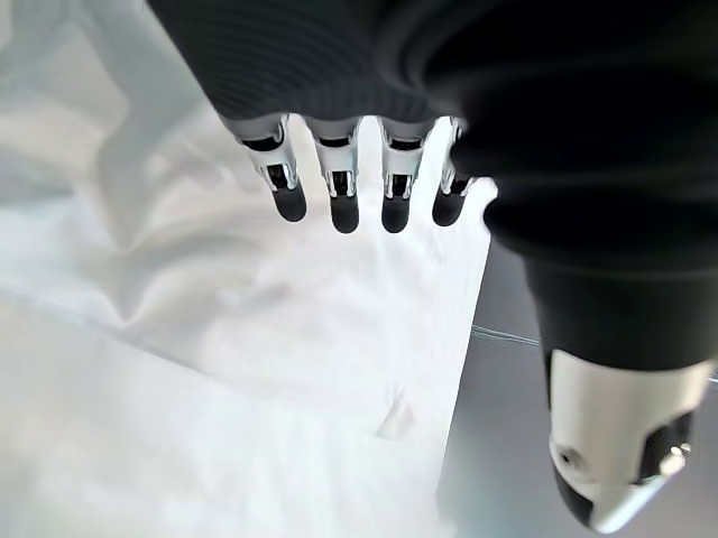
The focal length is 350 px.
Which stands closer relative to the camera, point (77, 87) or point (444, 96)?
point (444, 96)

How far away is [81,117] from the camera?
0.146 meters

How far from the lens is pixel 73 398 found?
0.139 meters

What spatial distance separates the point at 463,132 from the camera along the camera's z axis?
0.057 metres

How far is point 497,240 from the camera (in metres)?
0.060

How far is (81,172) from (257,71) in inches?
5.03

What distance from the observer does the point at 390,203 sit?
0.169m

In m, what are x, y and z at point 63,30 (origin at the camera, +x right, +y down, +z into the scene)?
(-0.125, -0.106, 0.141)

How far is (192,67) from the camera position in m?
0.070

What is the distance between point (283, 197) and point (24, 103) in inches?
4.11

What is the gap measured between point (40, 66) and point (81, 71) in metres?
0.014

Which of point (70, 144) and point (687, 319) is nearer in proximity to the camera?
point (687, 319)

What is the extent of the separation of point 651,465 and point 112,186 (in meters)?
0.197

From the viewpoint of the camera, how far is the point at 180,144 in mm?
167

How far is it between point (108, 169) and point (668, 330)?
0.192 m

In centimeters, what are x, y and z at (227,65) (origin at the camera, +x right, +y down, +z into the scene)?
(-2.6, -4.2, 6.5)

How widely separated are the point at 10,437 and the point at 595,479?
179 mm

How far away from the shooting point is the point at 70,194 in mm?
144

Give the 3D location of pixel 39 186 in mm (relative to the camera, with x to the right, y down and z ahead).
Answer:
(-131, -41, 140)

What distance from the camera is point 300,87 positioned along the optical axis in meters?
0.068
